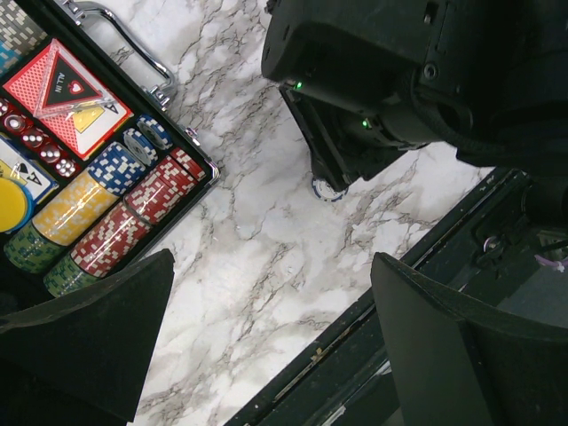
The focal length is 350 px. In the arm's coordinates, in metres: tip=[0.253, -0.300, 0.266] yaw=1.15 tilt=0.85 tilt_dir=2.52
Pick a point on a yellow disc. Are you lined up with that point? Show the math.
Yellow disc: pixel (11, 202)
Going straight down, the gripper lands at: (232, 223)
Gap right in the image ~ -0.202 m
Gap up in the image ~ 0.026 m
Image right, in the arm's axes = (cos(yaw), sin(yaw)) = (cos(1.15), sin(1.15)) = (0.408, 0.913)
Image up, in the arm's axes = (-sin(yaw), cos(yaw)) = (-0.913, 0.408)
Move = gap right * image right + gap up * image up = -0.202 * (0.408, 0.913) + 0.026 * (-0.913, 0.408) = (-0.106, -0.174) m
Target = tip + move = (0.253, -0.300) + (-0.106, -0.174) = (0.147, -0.474) m
Length of the move = sqrt((-0.106)**2 + (-0.174)**2) = 0.204 m
Lined up (within 0.02 m)? 0.204 >= 0.02, so no
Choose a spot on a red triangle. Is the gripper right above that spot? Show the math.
Red triangle: pixel (67, 89)
Going straight down, the gripper lands at: (232, 223)
Gap right in the image ~ -0.152 m
Gap up in the image ~ 0.128 m
Image right, in the arm's axes = (cos(yaw), sin(yaw)) = (cos(1.15), sin(1.15)) = (0.408, 0.913)
Image up, in the arm's axes = (-sin(yaw), cos(yaw)) = (-0.913, 0.408)
Move = gap right * image right + gap up * image up = -0.152 * (0.408, 0.913) + 0.128 * (-0.913, 0.408) = (-0.179, -0.087) m
Target = tip + move = (0.253, -0.300) + (-0.179, -0.087) = (0.074, -0.387) m
Length of the move = sqrt((-0.179)**2 + (-0.087)**2) = 0.199 m
Lined up (within 0.02 m)? 0.199 >= 0.02, so no
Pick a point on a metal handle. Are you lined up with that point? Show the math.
Metal handle: pixel (134, 45)
Going straight down, the gripper lands at: (232, 223)
Gap right in the image ~ -0.098 m
Gap up in the image ~ 0.184 m
Image right, in the arm's axes = (cos(yaw), sin(yaw)) = (cos(1.15), sin(1.15)) = (0.408, 0.913)
Image up, in the arm's axes = (-sin(yaw), cos(yaw)) = (-0.913, 0.408)
Move = gap right * image right + gap up * image up = -0.098 * (0.408, 0.913) + 0.184 * (-0.913, 0.408) = (-0.208, -0.014) m
Target = tip + move = (0.253, -0.300) + (-0.208, -0.014) = (0.045, -0.314) m
Length of the move = sqrt((-0.208)**2 + (-0.014)**2) = 0.208 m
Lined up (within 0.02 m)? 0.208 >= 0.02, so no
